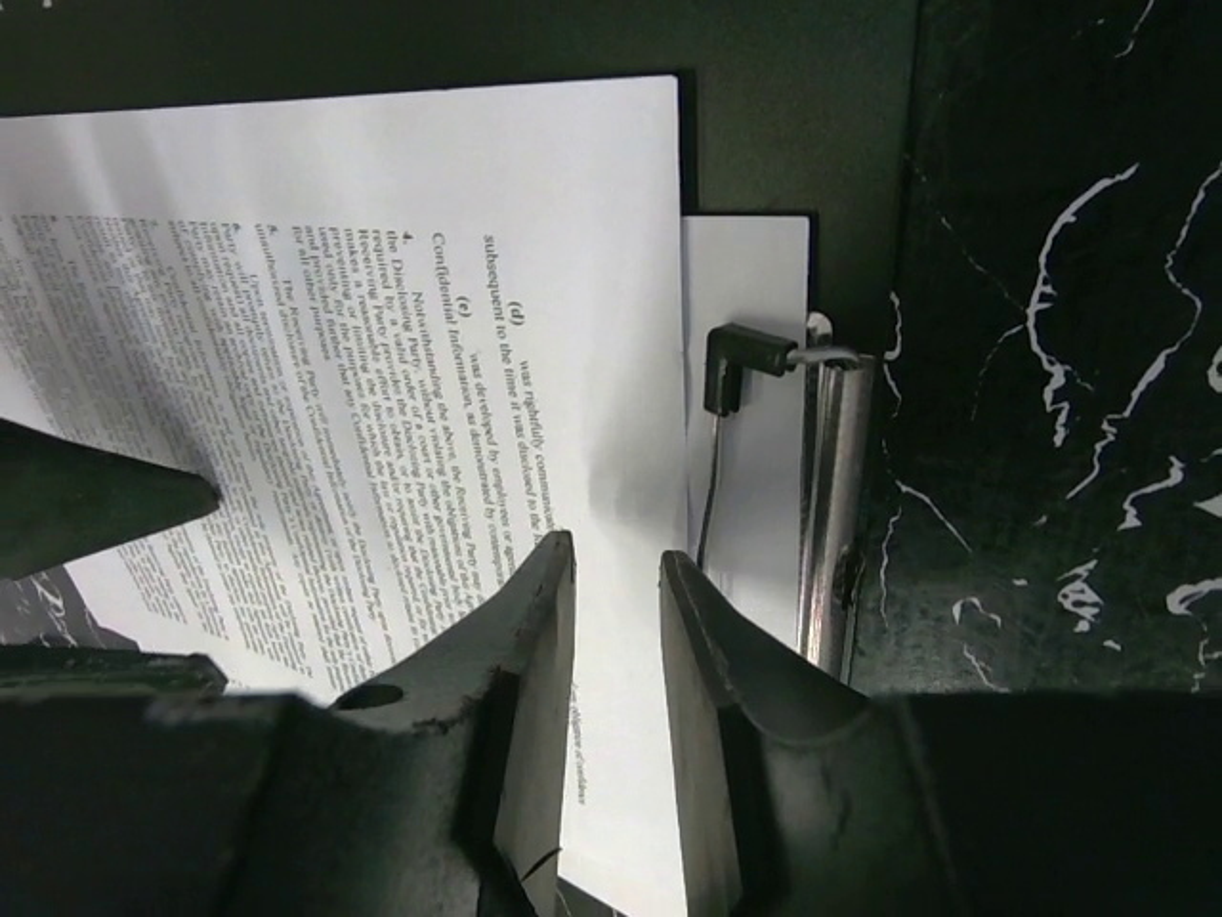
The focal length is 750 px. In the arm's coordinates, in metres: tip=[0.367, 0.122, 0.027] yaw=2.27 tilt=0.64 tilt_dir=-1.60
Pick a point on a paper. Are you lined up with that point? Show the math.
Paper: at (384, 314)
Spot straight below the gripper: (643, 529)
Offset right in the image ≈ -0.064 m
Offset up in the image ≈ 0.040 m
Image right, in the arm's axes = (cos(yaw), sin(yaw)) = (cos(2.27), sin(2.27)) = (-0.644, 0.765)
Image up, in the arm's axes = (-sin(yaw), cos(yaw)) = (-0.765, -0.644)
Move = offset right · image right + offset up · image up = -0.064 · (-0.644, 0.765) + 0.040 · (-0.765, -0.644) = (0.011, -0.075) m
Target = tip + move = (0.367, 0.122) + (0.011, -0.075) = (0.378, 0.047) m
Length of the move = √(0.011² + (-0.075)²) = 0.076 m
Lined up (within 0.02 m)? 0.076 ≥ 0.02, so no
